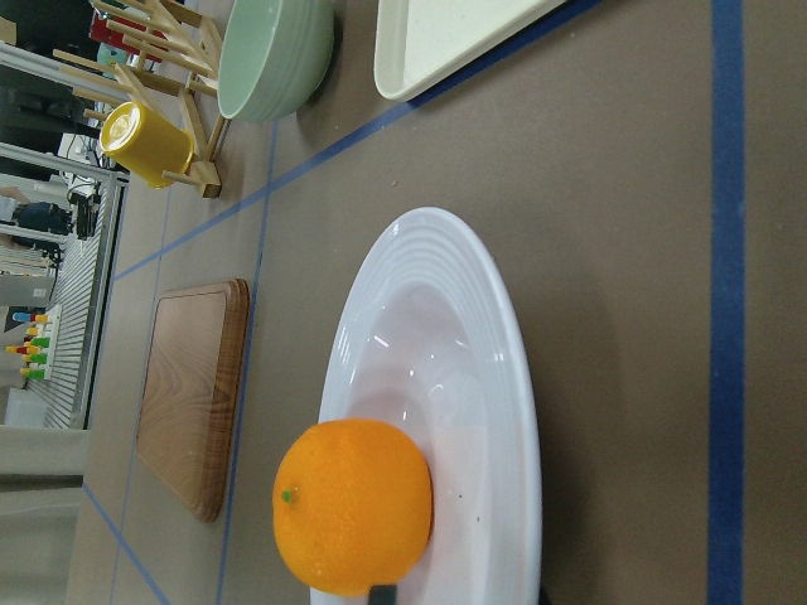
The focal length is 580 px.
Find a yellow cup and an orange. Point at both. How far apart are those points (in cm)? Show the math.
Yellow cup: pixel (139, 138), depth ≈ 60.4 cm
Orange: pixel (351, 494), depth ≈ 22.2 cm
Offset across the image ≈ 35.2 cm
Depth offset = 60.4 - 22.2 = 38.2 cm
Distance = √(offset across the image² + depth offset²) = √(35.2² + 38.2²) = 51.9 cm
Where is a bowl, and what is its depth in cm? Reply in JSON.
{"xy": [279, 40], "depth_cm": 39.0}
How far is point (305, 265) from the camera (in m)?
0.430
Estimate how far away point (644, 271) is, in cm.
20.0
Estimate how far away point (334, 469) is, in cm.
22.7
